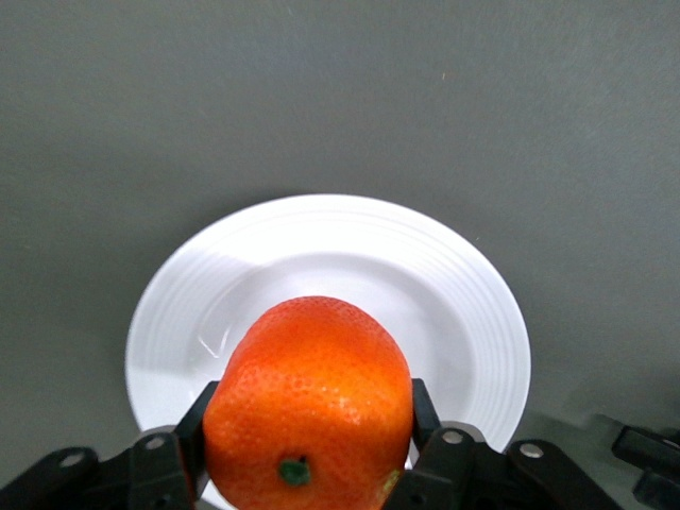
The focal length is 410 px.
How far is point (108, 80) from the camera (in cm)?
20.6
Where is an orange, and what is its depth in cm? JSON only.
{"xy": [308, 420], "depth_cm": 11.1}
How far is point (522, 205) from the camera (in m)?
0.233
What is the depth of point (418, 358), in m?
0.247
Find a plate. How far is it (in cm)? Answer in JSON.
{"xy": [374, 254], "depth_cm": 21.0}
